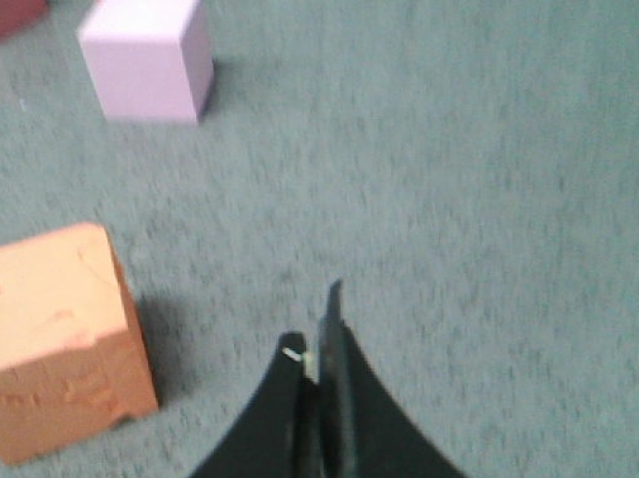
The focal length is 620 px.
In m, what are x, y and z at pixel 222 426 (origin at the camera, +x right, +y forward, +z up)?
(-0.041, 0.263, -0.078)

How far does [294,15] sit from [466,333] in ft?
1.081

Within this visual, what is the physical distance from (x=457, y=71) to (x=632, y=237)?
0.179 meters

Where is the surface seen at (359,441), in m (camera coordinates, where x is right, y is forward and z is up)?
(0.005, 0.078, -0.025)

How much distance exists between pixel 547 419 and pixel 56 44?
0.437 m

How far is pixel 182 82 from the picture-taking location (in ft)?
1.273

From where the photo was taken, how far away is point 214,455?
0.252ft

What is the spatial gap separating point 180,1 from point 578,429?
33.1cm

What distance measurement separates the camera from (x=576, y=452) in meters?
0.254

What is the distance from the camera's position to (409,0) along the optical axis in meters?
0.526

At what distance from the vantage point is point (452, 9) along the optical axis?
0.513m

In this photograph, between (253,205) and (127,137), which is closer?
(253,205)

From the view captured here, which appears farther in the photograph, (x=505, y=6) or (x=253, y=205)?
(x=505, y=6)

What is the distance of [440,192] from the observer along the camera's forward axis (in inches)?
14.17

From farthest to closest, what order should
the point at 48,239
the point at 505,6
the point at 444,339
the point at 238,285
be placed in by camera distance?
the point at 505,6, the point at 238,285, the point at 444,339, the point at 48,239

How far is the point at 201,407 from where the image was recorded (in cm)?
26.9

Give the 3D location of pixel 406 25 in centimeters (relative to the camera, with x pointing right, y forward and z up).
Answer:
(7.0, 49.6, 17.1)

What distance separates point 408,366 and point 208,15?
363 mm

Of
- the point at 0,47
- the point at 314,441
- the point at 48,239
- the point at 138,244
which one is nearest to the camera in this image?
the point at 314,441

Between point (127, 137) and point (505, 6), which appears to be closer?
point (127, 137)

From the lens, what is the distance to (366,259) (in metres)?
0.325

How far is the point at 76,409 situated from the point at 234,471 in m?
0.196

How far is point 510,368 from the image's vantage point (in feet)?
0.919
